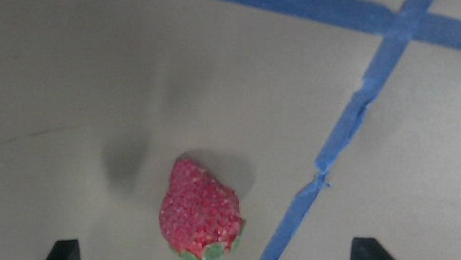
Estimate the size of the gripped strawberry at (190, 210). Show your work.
Real size: about 3.0 cm
Opposite edges: (167, 192), (234, 245)
Size in pixels = sqrt((234 - 167)^2 + (245 - 192)^2) = 85 px
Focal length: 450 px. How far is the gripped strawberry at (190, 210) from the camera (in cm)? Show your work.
Distance from the camera = focal length * real size / size in pixels = 450 * 3.0 / 85 = 15.9 cm
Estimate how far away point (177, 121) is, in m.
0.16
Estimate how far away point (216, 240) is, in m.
0.15
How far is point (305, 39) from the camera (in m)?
0.14
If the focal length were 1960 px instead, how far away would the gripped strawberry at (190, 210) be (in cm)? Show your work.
Distance from the camera = focal length * real size / size in pixels = 1960 * 3.0 / 85 = 69.2 cm
